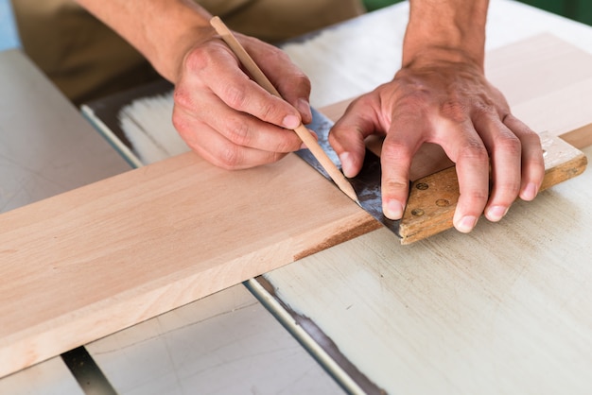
depth order pixel x=299, y=53 vs pixel x=520, y=242 - farther:
Pixel x=299, y=53.
camera depth of the wooden pencil near x=274, y=92:
718 mm.
pixel x=407, y=222 depth (from camera):
646 mm.
depth at pixel x=478, y=6:
814 mm.
